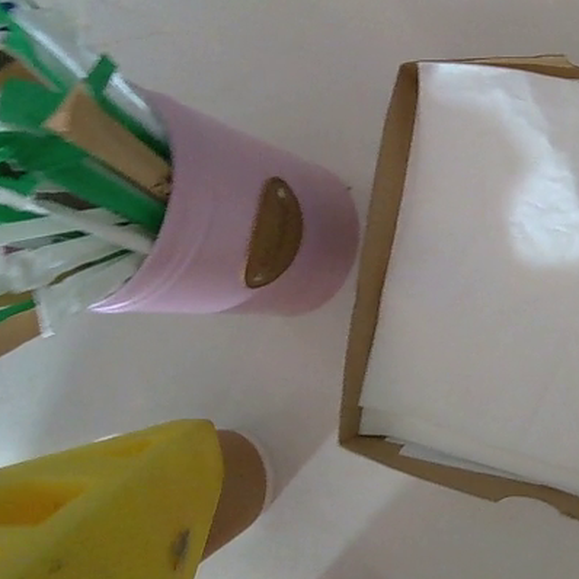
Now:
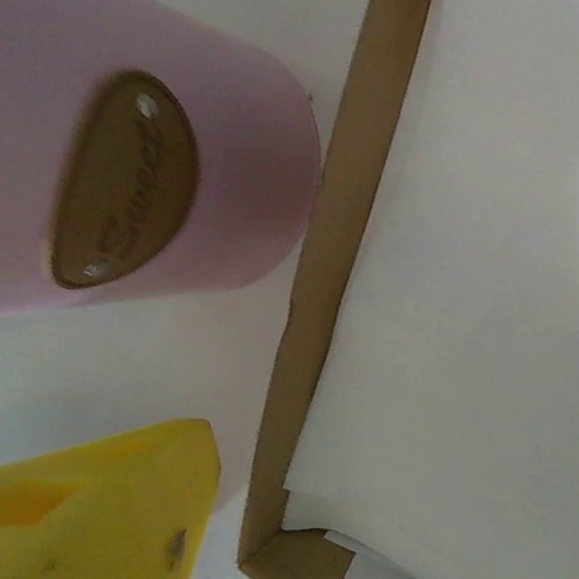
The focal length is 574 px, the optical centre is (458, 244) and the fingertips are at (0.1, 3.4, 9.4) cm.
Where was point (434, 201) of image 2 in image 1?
[427, 229]
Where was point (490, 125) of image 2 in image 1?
[451, 185]
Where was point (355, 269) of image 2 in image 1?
[388, 273]
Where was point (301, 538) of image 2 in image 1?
[371, 439]
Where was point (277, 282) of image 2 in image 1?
[333, 306]
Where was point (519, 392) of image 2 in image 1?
[484, 327]
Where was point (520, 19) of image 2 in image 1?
[457, 131]
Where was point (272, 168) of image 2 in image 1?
[335, 227]
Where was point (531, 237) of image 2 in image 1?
[481, 240]
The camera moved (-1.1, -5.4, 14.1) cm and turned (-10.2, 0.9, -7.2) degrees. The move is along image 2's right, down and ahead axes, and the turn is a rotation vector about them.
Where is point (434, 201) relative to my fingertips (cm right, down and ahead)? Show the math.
Same point in image 1: (427, 229)
Lens distortion: small
Corrected for the turn = (427, 229) rotated by (10.2, -0.9, 7.2) degrees = (426, 121)
Parallax in y = 121 - 201 = -80 px
Pixels from centre = 121 - 244 = -123 px
Depth = (focal length · move down - pixels from centre · move ahead) / parallax = (574 · (-5.4) - (-123) · 14.1) / (-80) = (-3099.6 - (-1734.3)) / (-80) = -1365.3 / (-80) = 17.1 cm
Right of the camera = (x - centre x) · depth / focal length = (434 - 458) · 17.1 / 574 = -0.7 cm
Down from the camera = (y - centre y) · depth / focal length = (201 - 244) · 17.1 / 574 = -1.3 cm
Offset = (right, down, depth) - fingertips = (-0.7, -1.3, 17.1) - (0.1, 3.4, 9.4) = (-0.8, -4.7, 7.7) cm
If I closed now, would that point be between the fingertips? no
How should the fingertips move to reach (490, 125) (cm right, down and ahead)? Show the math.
Same point in image 1: (451, 185)
Lens distortion: small
Corrected for the turn = (451, 185) rotated by (10.2, -0.9, 7.2) degrees = (456, 78)
Parallax in y = 78 - 125 = -47 px
Pixels from centre = 78 - 244 = -166 px
Depth = (focal length · move down - pixels from centre · move ahead) / parallax = (574 · (-5.4) - (-166) · 14.1) / (-47) = (-3099.6 - (-2340.6)) / (-47) = -759 / (-47) = 16.1 cm
Right of the camera = (x - centre x) · depth / focal length = (490 - 458) · 16.1 / 574 = 0.9 cm
Down from the camera = (y - centre y) · depth / focal length = (125 - 244) · 16.1 / 574 = -3.3 cm
Offset = (right, down, depth) - fingertips = (0.9, -3.3, 16.1) - (0.1, 3.4, 9.4) = (0.8, -6.7, 6.7) cm
If I closed now, would that point be between the fingertips? no
